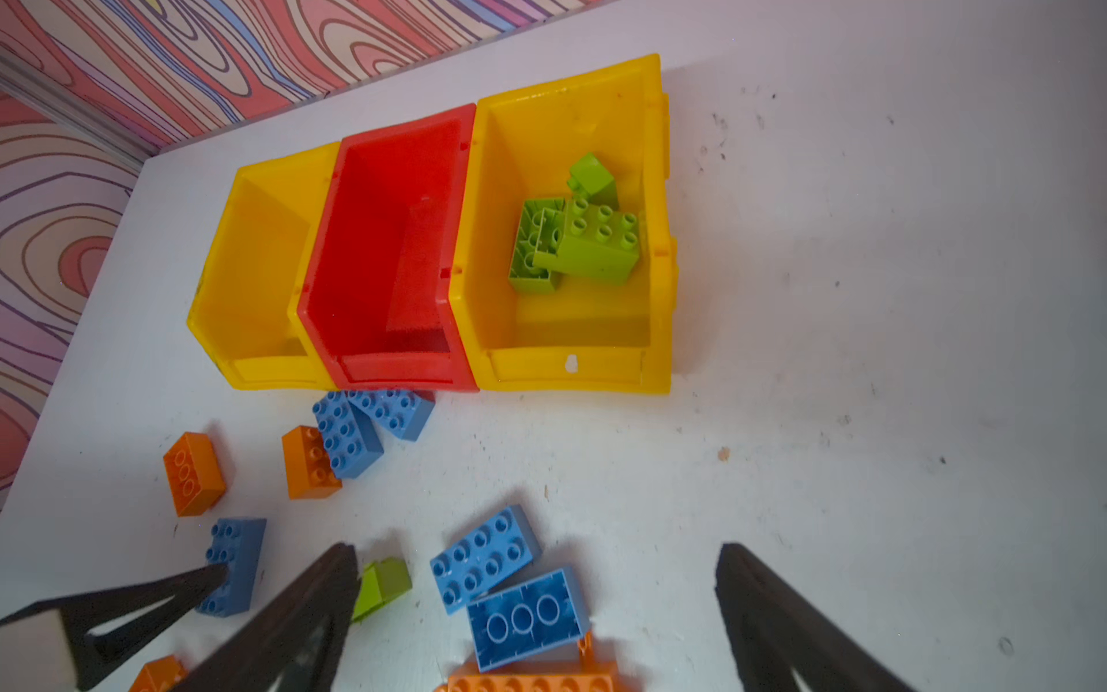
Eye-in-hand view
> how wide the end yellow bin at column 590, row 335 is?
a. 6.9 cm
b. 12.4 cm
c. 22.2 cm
b. 12.4 cm
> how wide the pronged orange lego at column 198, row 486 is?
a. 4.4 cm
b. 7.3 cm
a. 4.4 cm
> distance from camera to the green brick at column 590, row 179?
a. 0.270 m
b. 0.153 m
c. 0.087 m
a. 0.270 m
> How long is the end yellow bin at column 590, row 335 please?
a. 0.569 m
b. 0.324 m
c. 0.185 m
c. 0.185 m
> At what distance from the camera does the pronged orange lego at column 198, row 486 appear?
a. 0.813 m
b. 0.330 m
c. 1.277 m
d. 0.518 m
b. 0.330 m
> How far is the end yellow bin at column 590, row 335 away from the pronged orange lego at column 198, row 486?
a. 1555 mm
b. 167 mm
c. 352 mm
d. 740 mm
c. 352 mm
